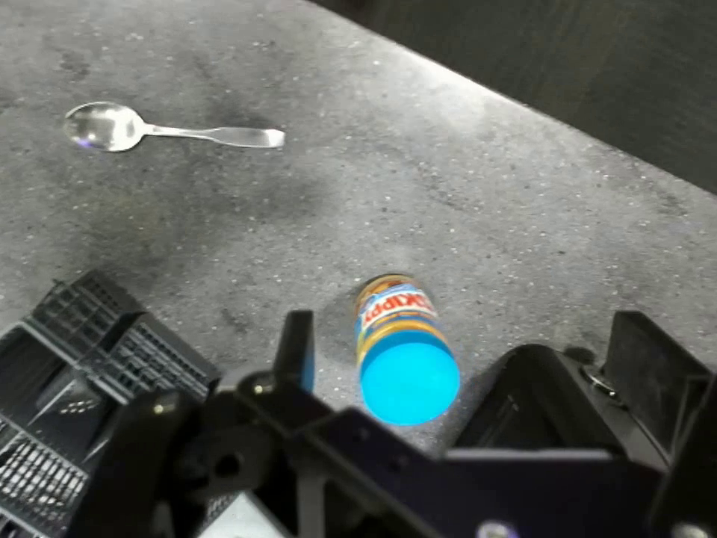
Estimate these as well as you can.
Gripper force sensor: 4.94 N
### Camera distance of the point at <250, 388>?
about 11.4 centimetres

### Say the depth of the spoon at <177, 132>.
about 45.4 centimetres

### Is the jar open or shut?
Shut, with its lid on

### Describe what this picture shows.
A robot gripper is above a speckled grey surface with a Skippy jar, a metal spoon, a black slotted rack or basket and a black object on it.

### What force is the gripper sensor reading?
The gripper force sensor reads 4.94 N.

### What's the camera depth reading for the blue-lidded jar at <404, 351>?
about 38.9 centimetres

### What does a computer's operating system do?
It manages the computer's hardware and lets other programs run on it.

